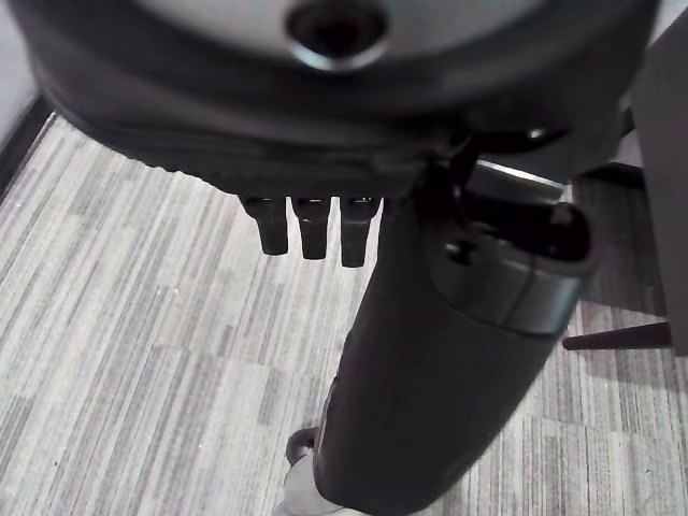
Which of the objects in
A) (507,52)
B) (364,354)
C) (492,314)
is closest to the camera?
(507,52)

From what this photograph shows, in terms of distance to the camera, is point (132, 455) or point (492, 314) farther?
point (132, 455)

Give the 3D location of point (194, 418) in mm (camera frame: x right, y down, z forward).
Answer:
(-263, 256, 557)

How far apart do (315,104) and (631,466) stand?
805 millimetres

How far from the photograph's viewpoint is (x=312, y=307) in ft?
2.069

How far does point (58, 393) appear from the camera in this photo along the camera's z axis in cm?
55.7

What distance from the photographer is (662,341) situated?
0.480 meters

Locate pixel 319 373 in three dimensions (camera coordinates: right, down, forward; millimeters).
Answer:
(-49, 189, 591)

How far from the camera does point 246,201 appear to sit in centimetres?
11.3

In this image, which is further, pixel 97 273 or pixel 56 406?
pixel 97 273

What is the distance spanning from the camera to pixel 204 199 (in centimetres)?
69.7

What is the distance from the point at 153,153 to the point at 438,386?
0.261ft

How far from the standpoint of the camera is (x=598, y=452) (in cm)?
56.6

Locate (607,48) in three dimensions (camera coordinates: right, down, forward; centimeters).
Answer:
(3.6, -3.0, 4.4)

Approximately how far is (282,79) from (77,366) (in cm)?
73.4

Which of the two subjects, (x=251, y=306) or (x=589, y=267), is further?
(x=251, y=306)

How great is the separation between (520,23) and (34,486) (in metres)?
0.806

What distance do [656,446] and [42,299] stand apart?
1.160 metres

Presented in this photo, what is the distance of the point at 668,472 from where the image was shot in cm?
55.7

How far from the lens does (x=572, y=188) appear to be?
2.523ft

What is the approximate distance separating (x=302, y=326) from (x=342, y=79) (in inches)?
23.34

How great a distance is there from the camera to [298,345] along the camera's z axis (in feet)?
1.988

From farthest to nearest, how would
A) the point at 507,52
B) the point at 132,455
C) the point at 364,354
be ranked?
the point at 132,455, the point at 364,354, the point at 507,52
